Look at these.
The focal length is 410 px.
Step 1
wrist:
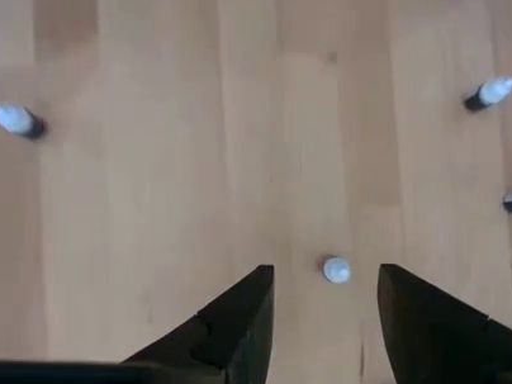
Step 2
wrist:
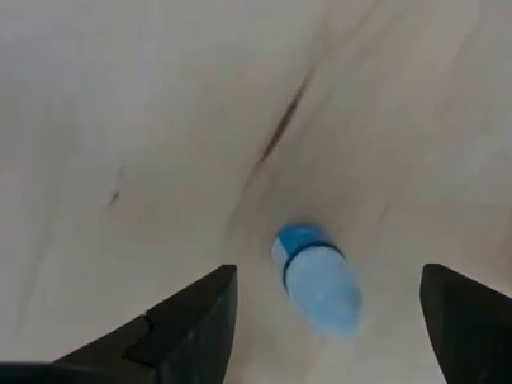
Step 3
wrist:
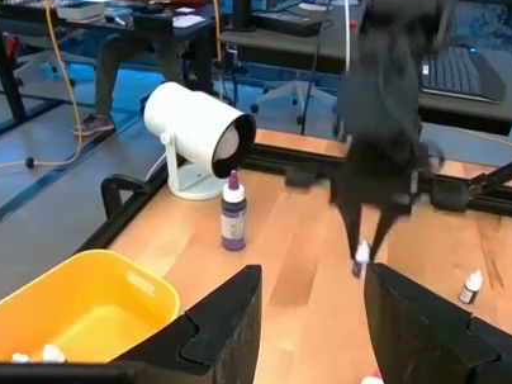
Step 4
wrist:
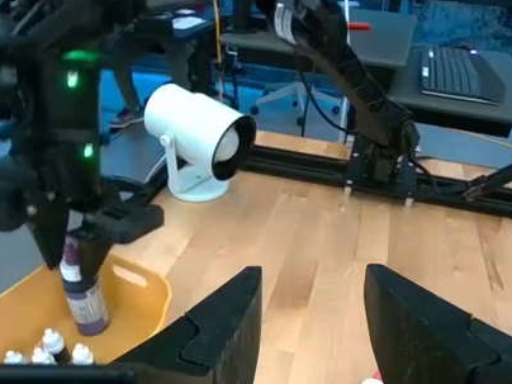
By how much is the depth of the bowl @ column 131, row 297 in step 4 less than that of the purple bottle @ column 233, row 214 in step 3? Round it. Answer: 8cm
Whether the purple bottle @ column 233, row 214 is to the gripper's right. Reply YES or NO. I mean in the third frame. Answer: NO
